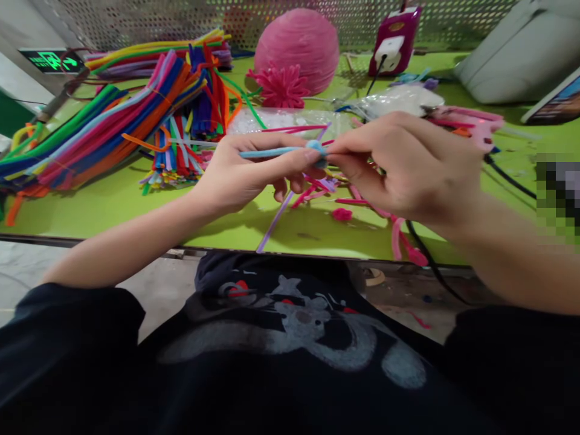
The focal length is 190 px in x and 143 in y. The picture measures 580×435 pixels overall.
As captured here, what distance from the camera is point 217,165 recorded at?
0.15 metres

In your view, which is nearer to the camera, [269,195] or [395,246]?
[395,246]

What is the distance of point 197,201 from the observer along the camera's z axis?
155 millimetres

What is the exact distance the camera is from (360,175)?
0.15 metres

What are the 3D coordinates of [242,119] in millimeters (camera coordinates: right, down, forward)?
(-84, -228, 323)

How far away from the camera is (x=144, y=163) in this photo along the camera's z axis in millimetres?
285

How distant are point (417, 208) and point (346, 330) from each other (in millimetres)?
167

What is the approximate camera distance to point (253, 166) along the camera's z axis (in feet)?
0.46

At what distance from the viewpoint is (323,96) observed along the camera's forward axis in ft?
1.29

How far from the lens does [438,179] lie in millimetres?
121

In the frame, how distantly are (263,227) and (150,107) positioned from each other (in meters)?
0.29

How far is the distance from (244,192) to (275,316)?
0.17 meters

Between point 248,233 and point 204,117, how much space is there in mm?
261

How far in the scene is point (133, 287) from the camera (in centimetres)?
88.4

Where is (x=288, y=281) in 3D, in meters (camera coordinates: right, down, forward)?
(-0.005, 0.138, 0.310)

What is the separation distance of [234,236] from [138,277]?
1118mm

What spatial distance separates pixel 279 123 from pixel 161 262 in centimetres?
112.3

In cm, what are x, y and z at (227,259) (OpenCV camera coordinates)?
(-13.9, 12.2, 39.9)

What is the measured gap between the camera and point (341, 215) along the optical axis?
264 millimetres
